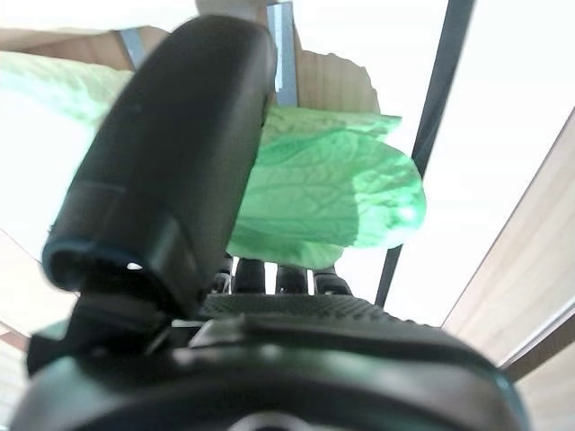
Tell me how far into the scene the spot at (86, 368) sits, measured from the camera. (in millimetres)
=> around 47 mm
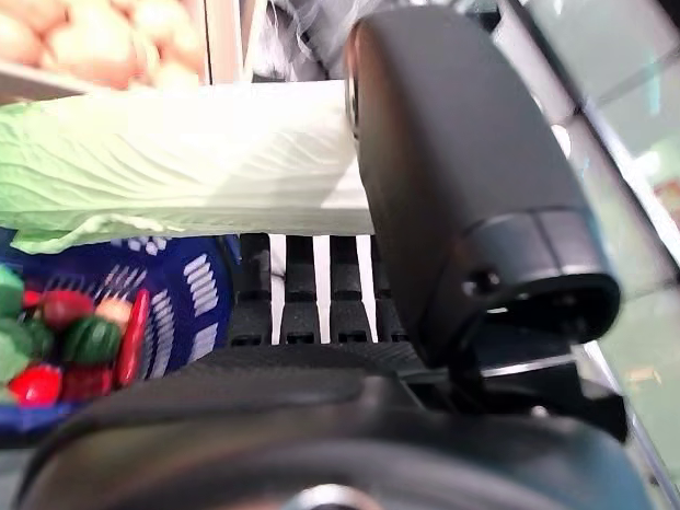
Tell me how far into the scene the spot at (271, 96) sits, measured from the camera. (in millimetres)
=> around 164 mm
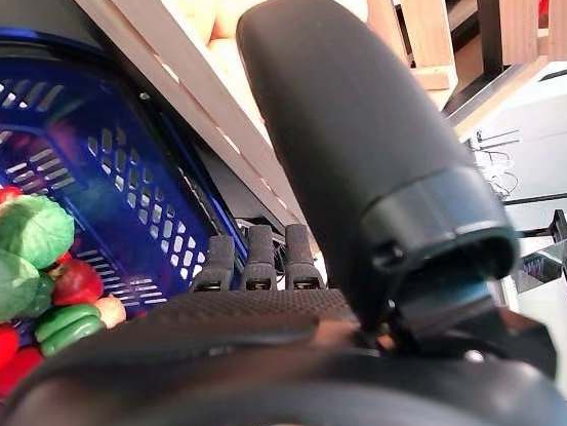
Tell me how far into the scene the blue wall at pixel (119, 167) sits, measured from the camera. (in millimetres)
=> around 405 mm
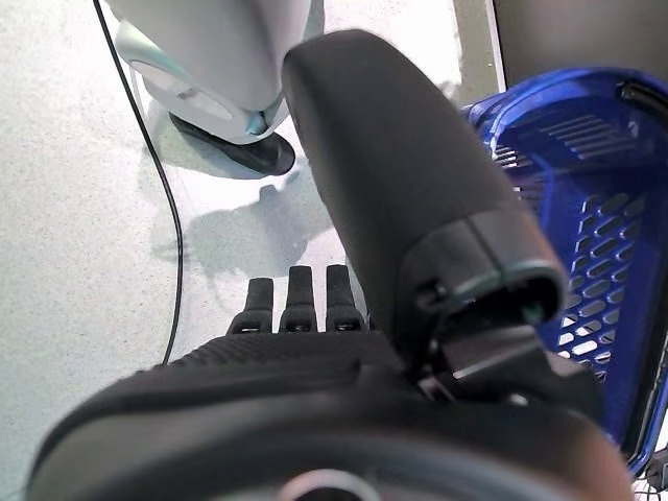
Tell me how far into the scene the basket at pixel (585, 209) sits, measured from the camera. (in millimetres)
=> around 427 mm
